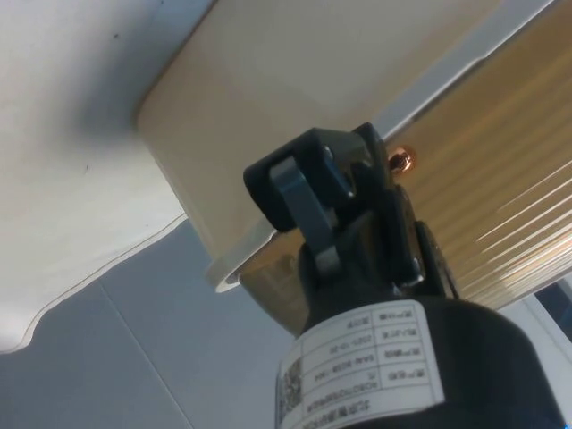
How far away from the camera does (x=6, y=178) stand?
346 mm

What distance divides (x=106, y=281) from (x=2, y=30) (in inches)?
52.78

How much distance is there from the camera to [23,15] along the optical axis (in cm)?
24.7

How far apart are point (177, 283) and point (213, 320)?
141 mm

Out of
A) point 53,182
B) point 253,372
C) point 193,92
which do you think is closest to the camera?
point 193,92

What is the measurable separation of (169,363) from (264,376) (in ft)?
0.859

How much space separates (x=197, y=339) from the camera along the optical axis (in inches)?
58.67

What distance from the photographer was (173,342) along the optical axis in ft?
4.900

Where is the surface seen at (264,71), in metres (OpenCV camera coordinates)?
(-0.013, -0.080, 0.288)

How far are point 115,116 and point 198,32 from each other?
0.272 feet

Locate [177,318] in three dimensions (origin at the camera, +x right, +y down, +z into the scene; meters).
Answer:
(-0.303, 0.260, 1.495)

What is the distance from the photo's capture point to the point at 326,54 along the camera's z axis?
264 millimetres

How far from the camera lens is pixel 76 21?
27.0 centimetres

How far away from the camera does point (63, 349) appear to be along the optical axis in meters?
1.506

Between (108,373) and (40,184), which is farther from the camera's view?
(108,373)

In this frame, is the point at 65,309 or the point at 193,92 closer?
the point at 193,92

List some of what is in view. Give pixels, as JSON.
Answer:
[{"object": "white sticker", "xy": [361, 364]}]

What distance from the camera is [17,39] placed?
25.7cm
